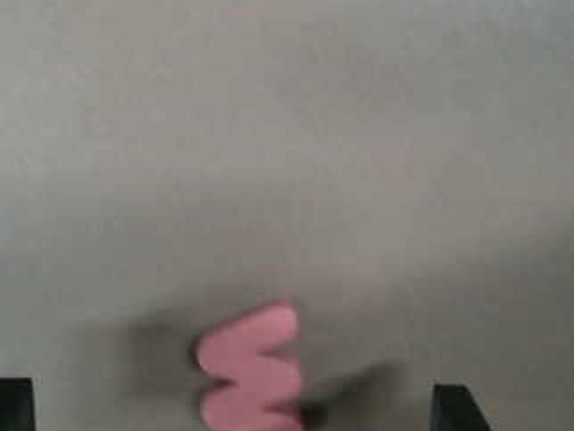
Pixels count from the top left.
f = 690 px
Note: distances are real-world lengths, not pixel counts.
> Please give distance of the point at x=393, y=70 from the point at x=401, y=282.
It's about 2.0 inches.
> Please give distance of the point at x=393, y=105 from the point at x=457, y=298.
It's about 2.0 inches.
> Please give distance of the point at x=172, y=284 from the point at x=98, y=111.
It's about 1.8 inches.
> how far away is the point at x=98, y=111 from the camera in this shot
It's 6.5 inches away.
